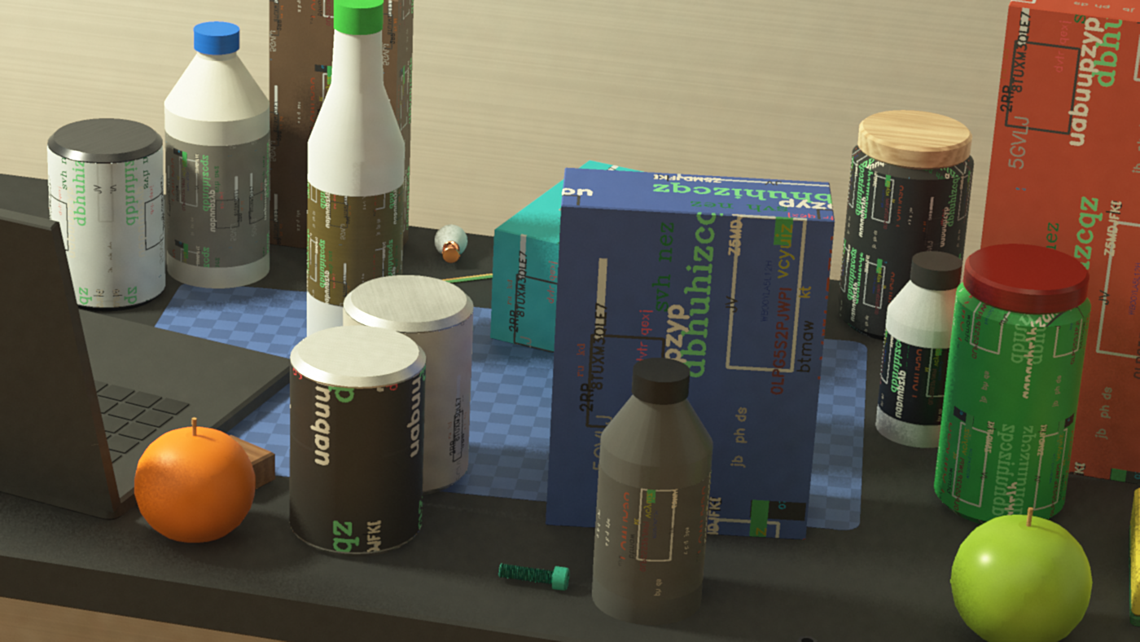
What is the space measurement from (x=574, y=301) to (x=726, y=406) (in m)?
0.105

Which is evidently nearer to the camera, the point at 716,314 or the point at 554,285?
the point at 716,314

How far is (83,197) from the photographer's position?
1.751m

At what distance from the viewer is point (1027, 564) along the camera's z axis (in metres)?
1.414

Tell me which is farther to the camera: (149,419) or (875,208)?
(875,208)

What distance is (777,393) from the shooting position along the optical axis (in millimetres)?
1510

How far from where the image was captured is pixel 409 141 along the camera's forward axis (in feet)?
6.184

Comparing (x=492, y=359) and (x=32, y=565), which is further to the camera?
(x=492, y=359)

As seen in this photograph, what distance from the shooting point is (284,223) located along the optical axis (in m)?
1.892

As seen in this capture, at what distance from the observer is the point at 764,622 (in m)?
1.464

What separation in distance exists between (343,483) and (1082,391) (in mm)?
448

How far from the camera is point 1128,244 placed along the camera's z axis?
157.3cm

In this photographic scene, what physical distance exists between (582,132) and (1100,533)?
2.201 ft

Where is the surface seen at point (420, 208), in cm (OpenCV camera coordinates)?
(-11.8, -8.9, 216.8)

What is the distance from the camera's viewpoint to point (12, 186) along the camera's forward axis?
1.976 metres

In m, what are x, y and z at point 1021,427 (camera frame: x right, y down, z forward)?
(0.254, 0.060, 1.540)

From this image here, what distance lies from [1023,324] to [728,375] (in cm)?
16.7
